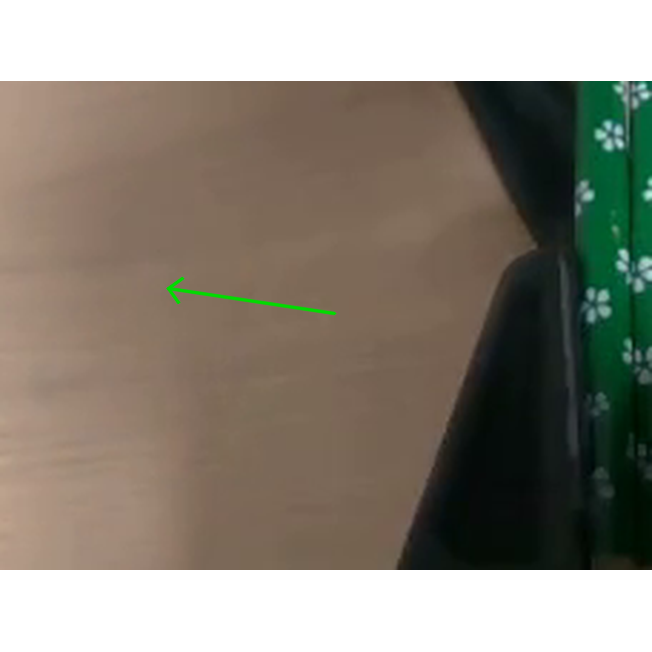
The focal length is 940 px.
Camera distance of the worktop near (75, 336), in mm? 166 mm
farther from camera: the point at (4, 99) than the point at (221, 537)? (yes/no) yes
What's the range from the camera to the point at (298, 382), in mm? 153 mm
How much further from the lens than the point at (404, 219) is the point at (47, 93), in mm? 26 mm
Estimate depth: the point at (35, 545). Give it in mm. 158 mm
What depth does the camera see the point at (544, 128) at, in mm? 145 mm
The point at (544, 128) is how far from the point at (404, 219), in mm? 28 mm
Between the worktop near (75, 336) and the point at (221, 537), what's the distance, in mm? 42 mm
